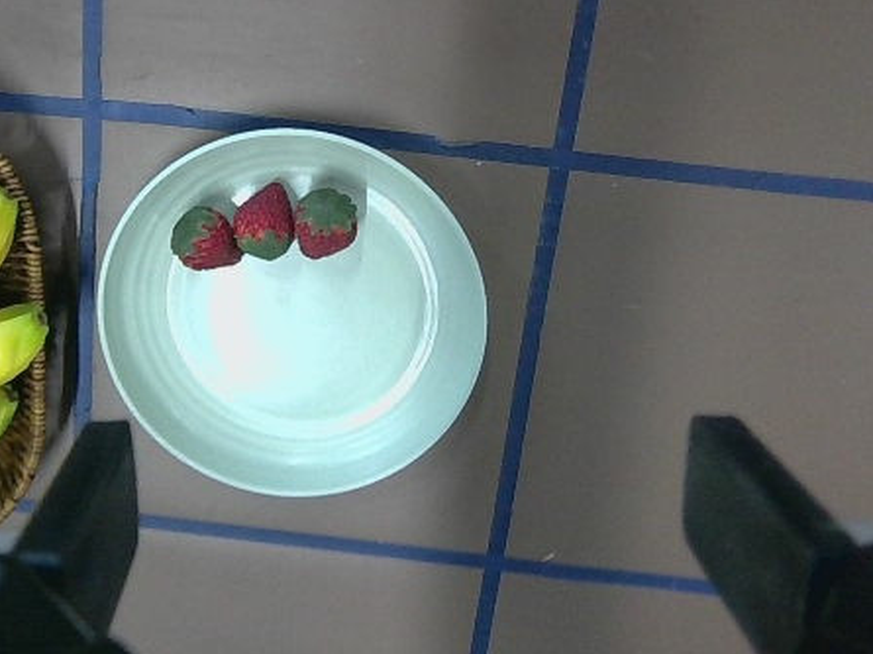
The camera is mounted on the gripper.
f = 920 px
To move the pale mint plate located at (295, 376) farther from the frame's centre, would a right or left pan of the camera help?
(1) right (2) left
(1) right
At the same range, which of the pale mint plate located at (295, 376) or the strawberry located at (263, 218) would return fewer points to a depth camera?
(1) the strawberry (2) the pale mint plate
(1) the strawberry
